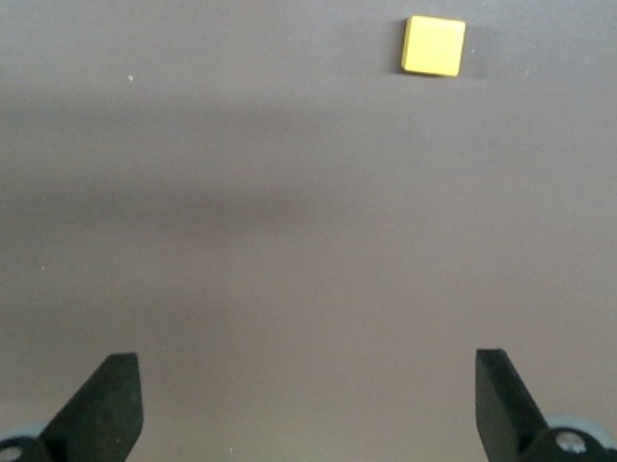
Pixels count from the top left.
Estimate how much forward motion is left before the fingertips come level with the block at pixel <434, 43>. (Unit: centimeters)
37.3 cm

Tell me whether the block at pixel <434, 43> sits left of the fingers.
No

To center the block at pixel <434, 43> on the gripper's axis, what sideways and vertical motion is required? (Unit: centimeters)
Right by 9.5 cm, then up by 11.7 cm

